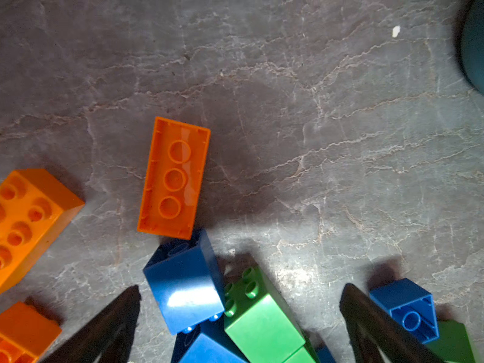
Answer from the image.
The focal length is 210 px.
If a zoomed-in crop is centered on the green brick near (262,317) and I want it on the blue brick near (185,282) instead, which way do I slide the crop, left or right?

Left.

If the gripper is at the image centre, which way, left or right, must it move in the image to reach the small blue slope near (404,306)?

Right.

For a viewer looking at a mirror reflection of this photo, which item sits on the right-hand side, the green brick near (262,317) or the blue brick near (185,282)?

The blue brick.

